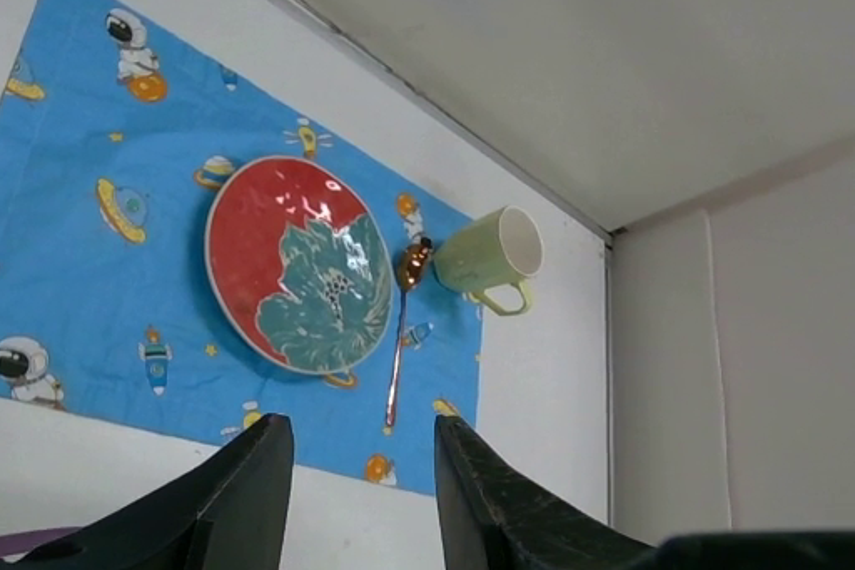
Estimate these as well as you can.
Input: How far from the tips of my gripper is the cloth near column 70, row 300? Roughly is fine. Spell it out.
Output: Forty-two centimetres.
